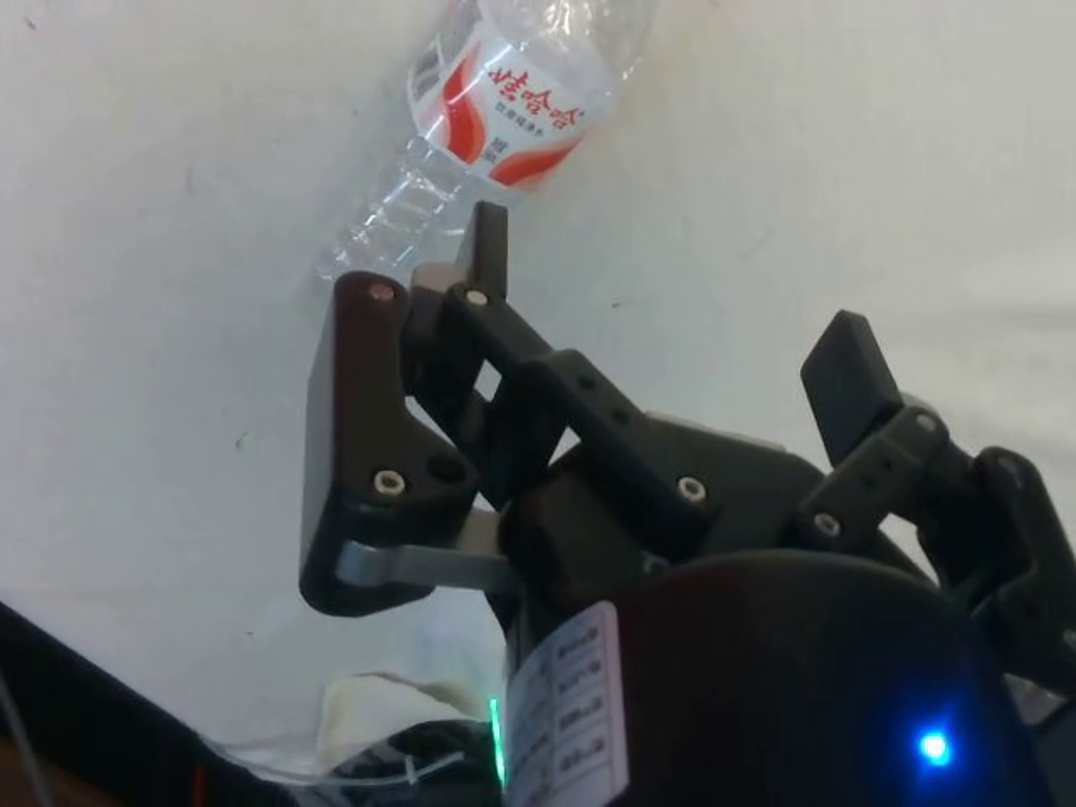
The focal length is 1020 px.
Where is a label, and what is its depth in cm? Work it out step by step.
Position in the image: (488, 108)
Edges: (430, 47), (555, 167)
Apparent span = √((555 - 430)² + (167 - 47)²) = 173 px
True span ≈ 6.4 cm
Distance from the camera = focal length · true span / apparent span = 1020 · 6.4 / 173 = 37.7 cm
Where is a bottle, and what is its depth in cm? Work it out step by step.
Position in the image: (513, 79)
Edges: (407, 92), (550, 171)
Apparent span = √((550 - 407)² + (171 - 92)²) = 163 px
True span ≈ 6.0 cm
Distance from the camera = focal length · true span / apparent span = 1020 · 6.0 / 163 = 37.5 cm
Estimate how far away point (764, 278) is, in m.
0.51
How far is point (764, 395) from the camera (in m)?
0.58
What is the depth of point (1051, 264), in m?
0.52
